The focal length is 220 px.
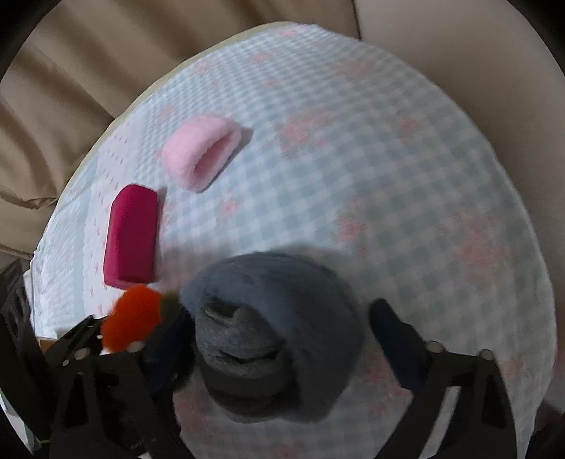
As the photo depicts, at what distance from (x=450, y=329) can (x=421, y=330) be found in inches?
0.79

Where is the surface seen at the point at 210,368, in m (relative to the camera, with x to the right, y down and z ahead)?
(-0.028, 0.050, 0.069)

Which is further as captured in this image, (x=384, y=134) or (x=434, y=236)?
(x=384, y=134)

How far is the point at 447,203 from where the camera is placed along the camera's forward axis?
10.8cm

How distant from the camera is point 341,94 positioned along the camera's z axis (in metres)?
0.16

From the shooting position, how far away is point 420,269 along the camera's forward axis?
0.351 ft

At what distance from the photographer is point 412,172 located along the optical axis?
12.2 cm

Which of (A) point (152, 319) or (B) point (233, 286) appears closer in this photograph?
(B) point (233, 286)

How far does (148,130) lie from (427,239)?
391 mm

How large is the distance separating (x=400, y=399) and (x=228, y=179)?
20.6 cm

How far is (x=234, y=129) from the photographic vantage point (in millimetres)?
164

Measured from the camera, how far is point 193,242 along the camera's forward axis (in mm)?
170

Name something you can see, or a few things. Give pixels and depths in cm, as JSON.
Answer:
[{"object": "grey rolled sock ball", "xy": [275, 339], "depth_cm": 6.8}]

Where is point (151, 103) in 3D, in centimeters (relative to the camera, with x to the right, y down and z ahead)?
(-25.9, -27.0, 30.3)

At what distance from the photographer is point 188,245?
171mm

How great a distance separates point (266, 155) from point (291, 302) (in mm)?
136

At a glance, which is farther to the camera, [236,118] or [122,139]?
[122,139]

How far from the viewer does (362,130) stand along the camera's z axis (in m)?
0.14
